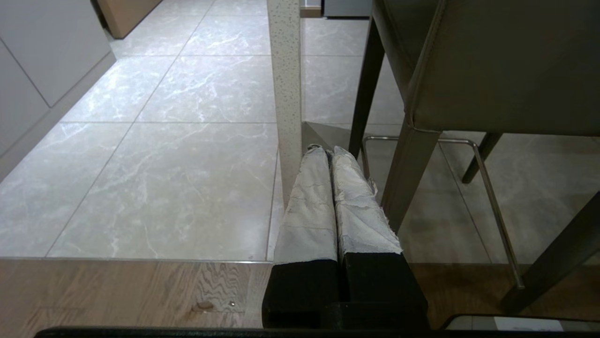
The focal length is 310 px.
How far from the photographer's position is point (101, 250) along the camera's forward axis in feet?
2.731

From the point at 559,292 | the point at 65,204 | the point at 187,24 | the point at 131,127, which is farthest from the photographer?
the point at 187,24

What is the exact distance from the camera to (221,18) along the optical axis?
1999mm

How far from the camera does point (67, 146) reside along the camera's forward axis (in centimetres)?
112.7

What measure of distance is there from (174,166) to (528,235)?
1.125 metres

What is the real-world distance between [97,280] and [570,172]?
4.903 ft

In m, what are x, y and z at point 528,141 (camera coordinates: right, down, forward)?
(0.863, -0.122, 1.150)

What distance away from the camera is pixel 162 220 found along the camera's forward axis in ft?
2.950

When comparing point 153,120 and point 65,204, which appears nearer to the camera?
point 65,204

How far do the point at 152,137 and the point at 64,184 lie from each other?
320mm

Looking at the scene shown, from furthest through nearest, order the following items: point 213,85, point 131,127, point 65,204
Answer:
point 213,85 → point 131,127 → point 65,204

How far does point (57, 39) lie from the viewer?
48.27 inches

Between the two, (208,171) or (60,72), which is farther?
(60,72)

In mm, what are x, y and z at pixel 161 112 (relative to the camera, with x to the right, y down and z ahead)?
(-591, -256, 1280)

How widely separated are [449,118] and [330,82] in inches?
46.10

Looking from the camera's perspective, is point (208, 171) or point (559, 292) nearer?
point (559, 292)

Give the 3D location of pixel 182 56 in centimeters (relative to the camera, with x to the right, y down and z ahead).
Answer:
(-64.2, -62.9, 163.3)

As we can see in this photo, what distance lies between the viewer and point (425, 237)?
2.836ft

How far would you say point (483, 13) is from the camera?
0.864 feet

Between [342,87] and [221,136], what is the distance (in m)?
0.618

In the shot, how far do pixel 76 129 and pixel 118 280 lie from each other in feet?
2.428

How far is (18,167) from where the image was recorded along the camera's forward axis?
1.052 metres

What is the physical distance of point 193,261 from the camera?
812mm
